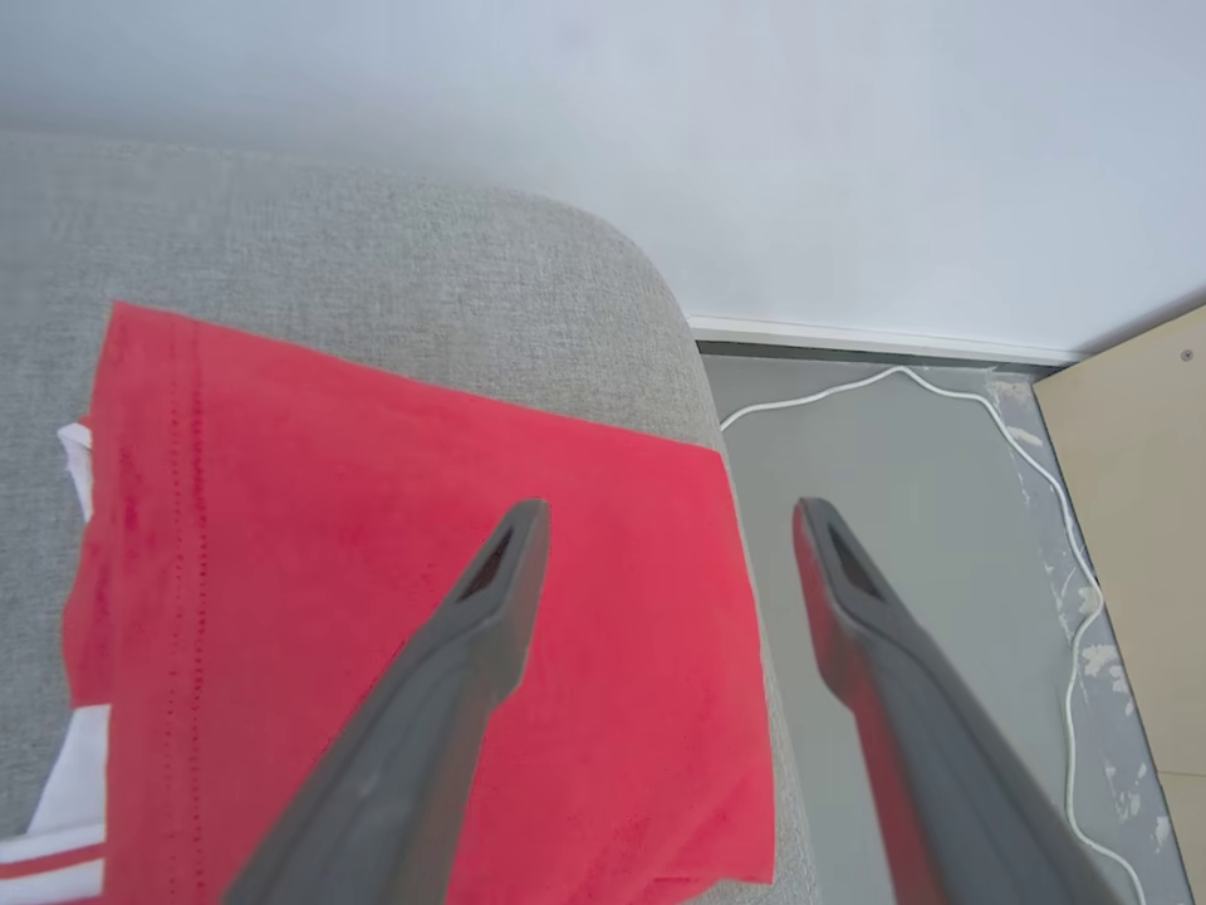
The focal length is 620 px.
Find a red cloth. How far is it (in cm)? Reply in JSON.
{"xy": [307, 479], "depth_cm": 17.5}
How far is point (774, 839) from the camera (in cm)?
20.1
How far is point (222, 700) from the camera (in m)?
0.150
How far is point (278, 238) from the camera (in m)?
0.201
